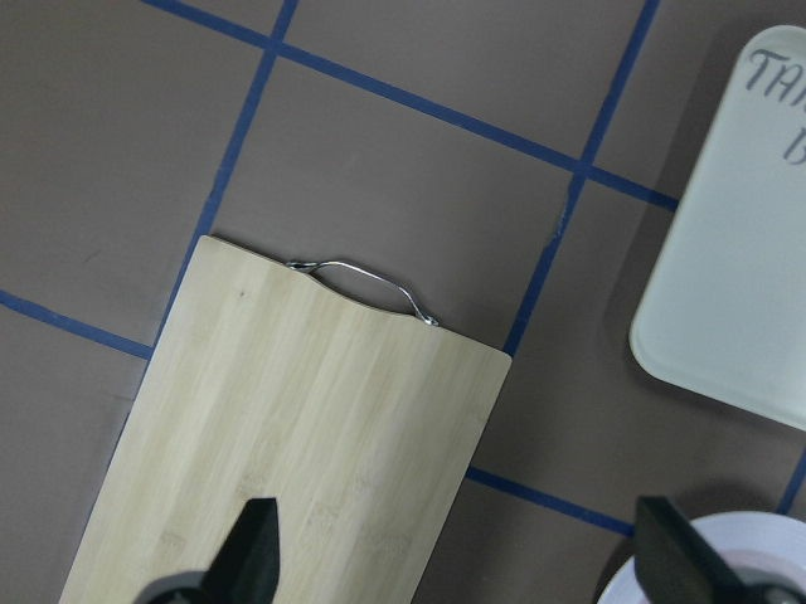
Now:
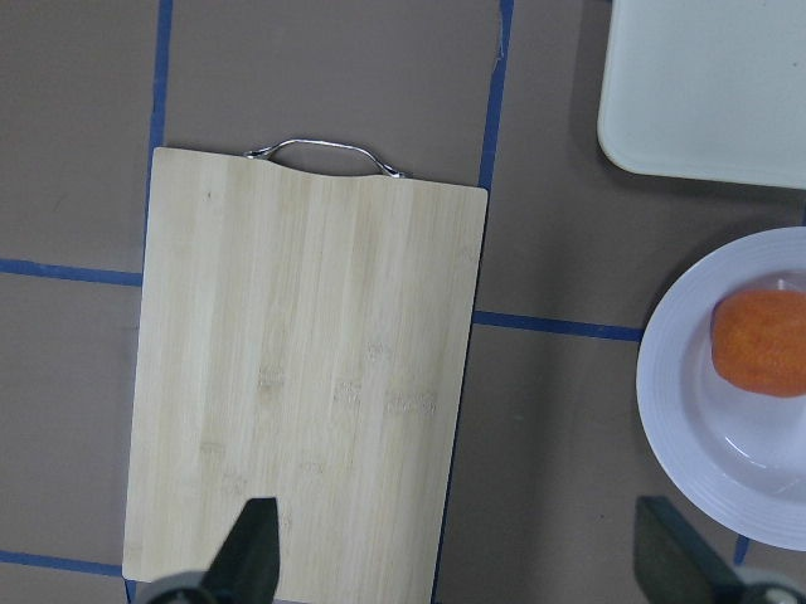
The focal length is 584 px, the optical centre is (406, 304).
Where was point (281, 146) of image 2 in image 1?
[325, 265]
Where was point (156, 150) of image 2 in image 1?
[202, 238]
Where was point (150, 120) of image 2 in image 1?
[204, 203]
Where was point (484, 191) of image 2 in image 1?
[507, 357]
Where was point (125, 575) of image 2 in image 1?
out of view
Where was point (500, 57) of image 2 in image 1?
[555, 236]
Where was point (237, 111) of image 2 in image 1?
[291, 218]
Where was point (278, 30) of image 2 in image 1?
[352, 154]
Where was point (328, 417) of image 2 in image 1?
[298, 538]
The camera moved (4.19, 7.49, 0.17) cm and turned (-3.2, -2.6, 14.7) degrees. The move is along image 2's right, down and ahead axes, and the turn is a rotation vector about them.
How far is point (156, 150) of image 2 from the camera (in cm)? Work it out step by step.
Same point in image 1: (202, 238)
Lens distortion: small
With the camera's turn undone = (202, 238) rotated by (3.2, 2.6, -14.7) degrees = (216, 257)
Shift in y = 257 - 150 = 107 px
Pixels from centre = 257 - 304 = -47 px
Depth = (focal length * move down - pixels from centre * move ahead) / shift = (584 * 7.49 - (-47) * 0.17) / 107 = (4374.16 - (-7.99)) / 107 = 4382.15 / 107 = 41.0 cm
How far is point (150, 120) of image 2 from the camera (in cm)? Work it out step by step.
Same point in image 1: (204, 203)
Lens distortion: small
With the camera's turn undone = (204, 203) rotated by (3.2, 2.6, -14.7) degrees = (208, 222)
Shift in y = 222 - 120 = 102 px
Pixels from centre = 222 - 304 = -82 px
Depth = (focal length * move down - pixels from centre * move ahead) / shift = (584 * 7.49 - (-82) * 0.17) / 102 = (4374.16 - (-13.94)) / 102 = 4388.1 / 102 = 43.0 cm
